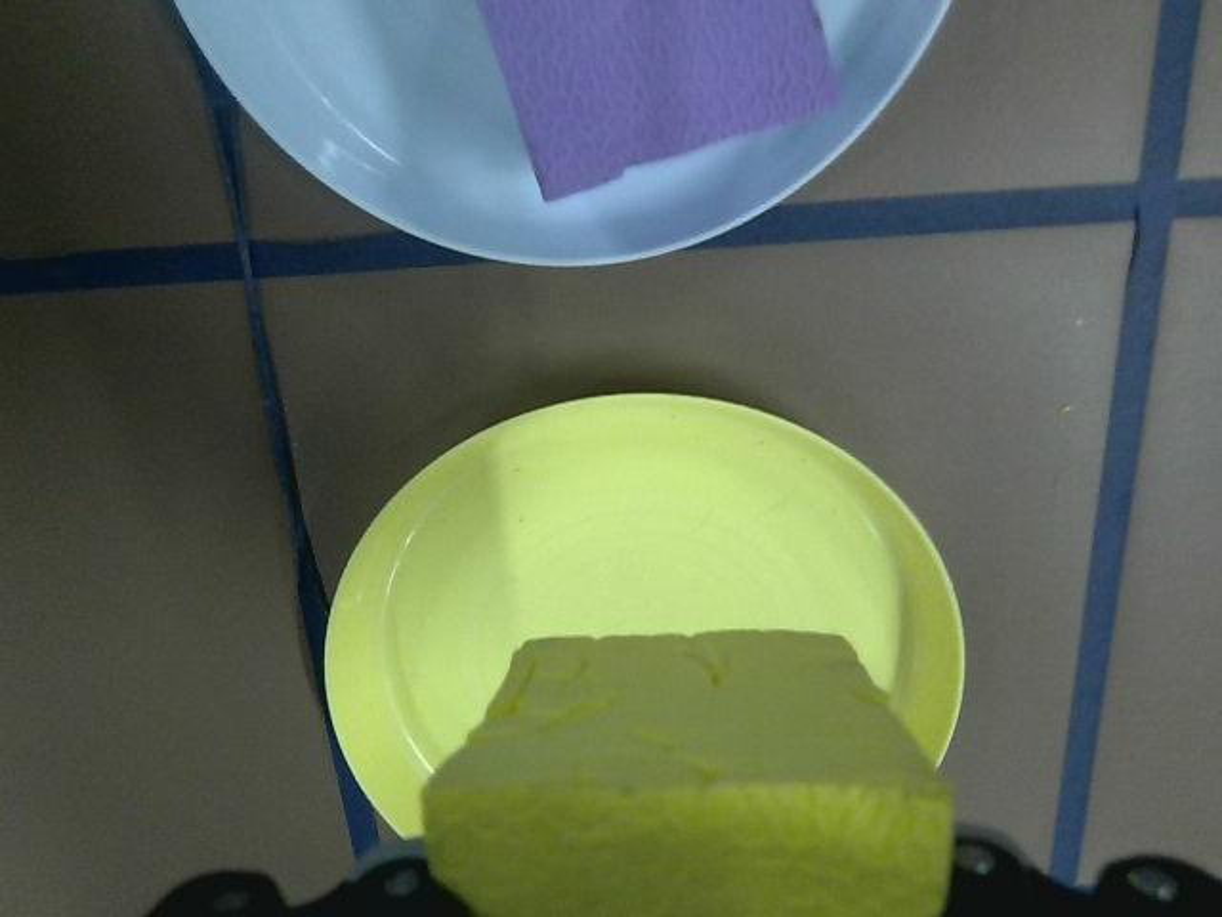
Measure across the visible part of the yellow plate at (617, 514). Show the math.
Actual span: about 19.5 cm
Edges: (328, 641), (936, 554)
Apparent span = sqrt((936 - 328)^2 + (641 - 554)^2) = 614 px
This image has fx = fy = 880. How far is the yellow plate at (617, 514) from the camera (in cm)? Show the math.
Depth = focal length * actual span / apparent span = 880 * 19.5 / 614 = 27.9 cm
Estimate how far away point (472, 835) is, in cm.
10.5
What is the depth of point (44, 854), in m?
0.34
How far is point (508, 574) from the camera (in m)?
0.29
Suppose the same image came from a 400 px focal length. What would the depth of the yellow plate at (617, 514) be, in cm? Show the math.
Depth = focal length * actual span / apparent span = 400 * 19.5 / 614 = 12.7 cm
